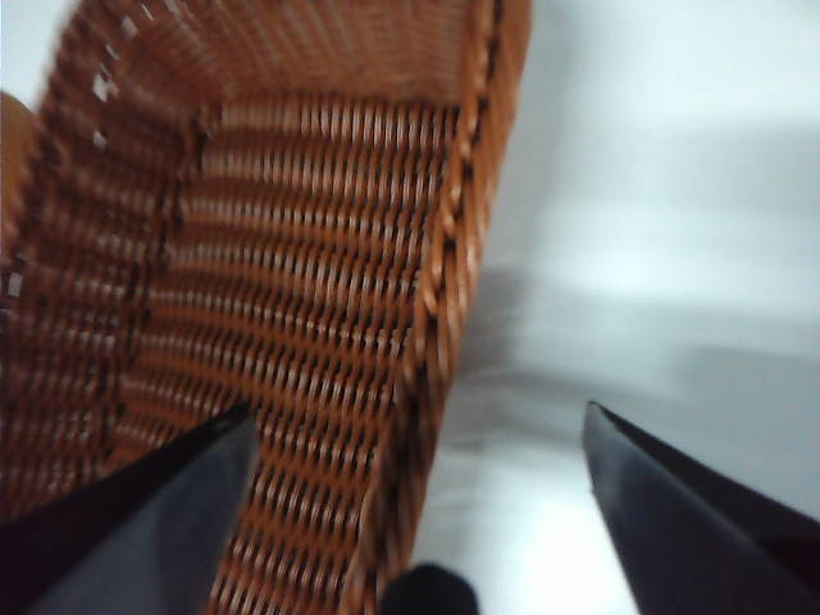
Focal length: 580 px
jaw alignment to the basket @ x=249, y=214 = 7.5 cm to the left, 1.8 cm up
distance camera to the basket @ x=249, y=214 = 25.2 cm
